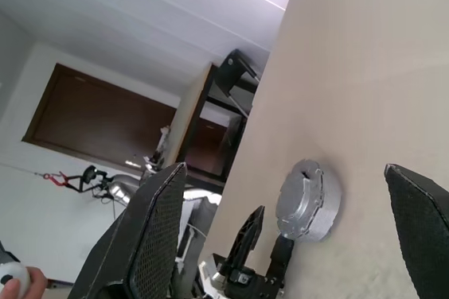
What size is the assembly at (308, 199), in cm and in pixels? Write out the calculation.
True size ≈ 9.6 cm
Endpoints: (296, 241), (320, 164)
Size in the image = sqrt((320 - 296)^2 + (241 - 164)^2) = 81 px
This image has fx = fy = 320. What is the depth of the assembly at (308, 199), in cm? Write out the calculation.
Depth = focal length * true size / size in the image = 320 * 9.6 / 81 = 37.9 cm
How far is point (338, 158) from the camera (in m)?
0.40
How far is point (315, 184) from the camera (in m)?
0.36
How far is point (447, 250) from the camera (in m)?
0.07
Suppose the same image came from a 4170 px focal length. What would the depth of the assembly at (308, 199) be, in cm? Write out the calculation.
Depth = focal length * true size / size in the image = 4170 * 9.6 / 81 = 494.2 cm
